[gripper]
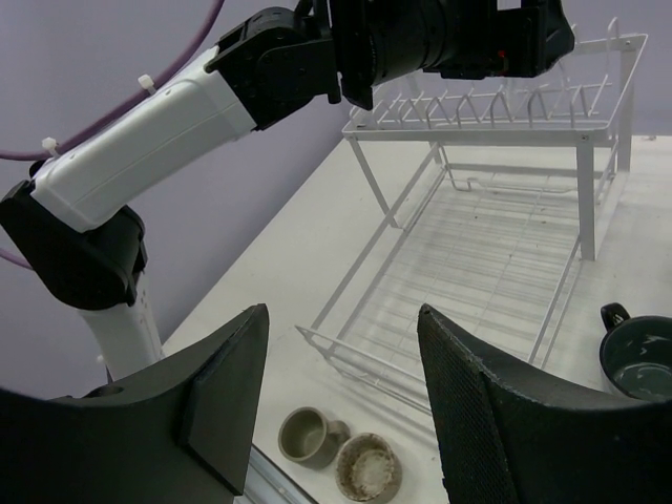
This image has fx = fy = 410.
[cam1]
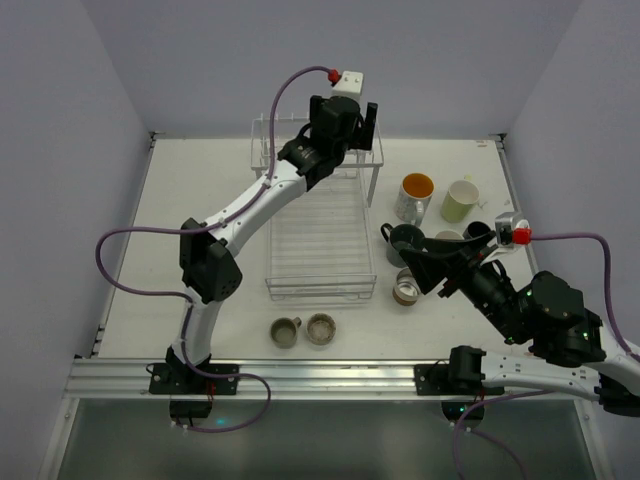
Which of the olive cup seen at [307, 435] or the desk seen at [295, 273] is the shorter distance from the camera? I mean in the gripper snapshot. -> the olive cup
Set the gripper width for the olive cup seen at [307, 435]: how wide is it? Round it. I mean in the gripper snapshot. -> 7 centimetres
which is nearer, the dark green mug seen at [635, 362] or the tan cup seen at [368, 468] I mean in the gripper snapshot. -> the dark green mug
